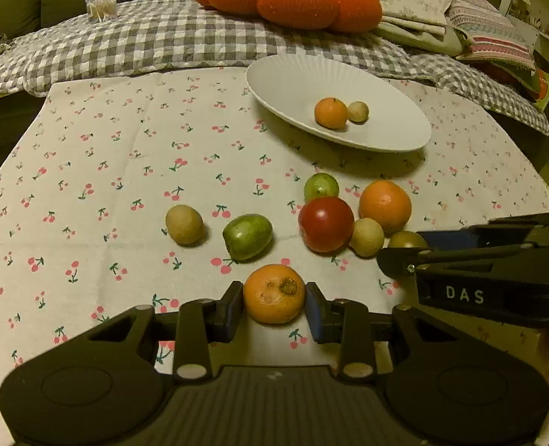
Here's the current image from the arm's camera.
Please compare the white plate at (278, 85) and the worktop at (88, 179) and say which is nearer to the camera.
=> the worktop
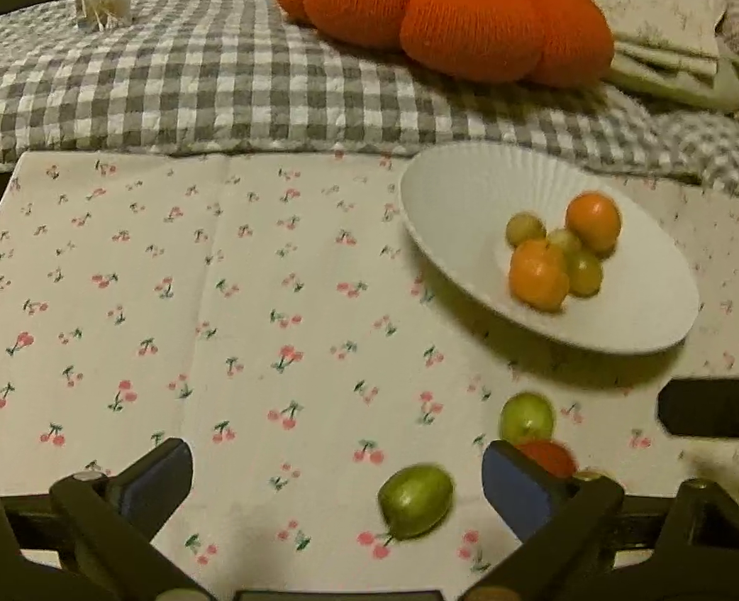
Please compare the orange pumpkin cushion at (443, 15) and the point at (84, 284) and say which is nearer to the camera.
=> the point at (84, 284)
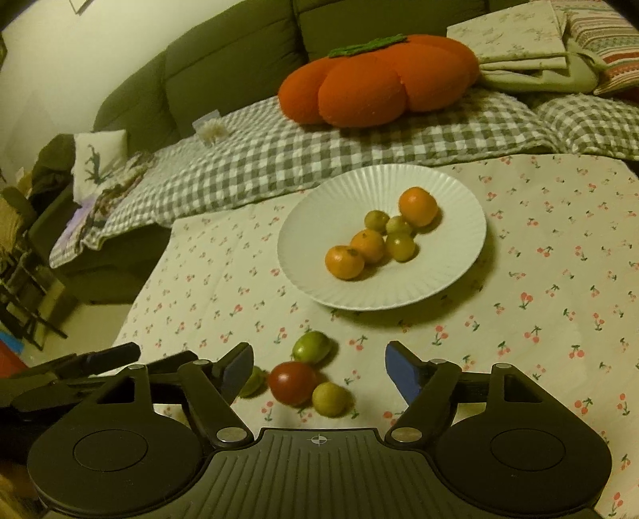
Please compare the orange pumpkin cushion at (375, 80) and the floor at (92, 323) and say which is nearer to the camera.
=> the orange pumpkin cushion
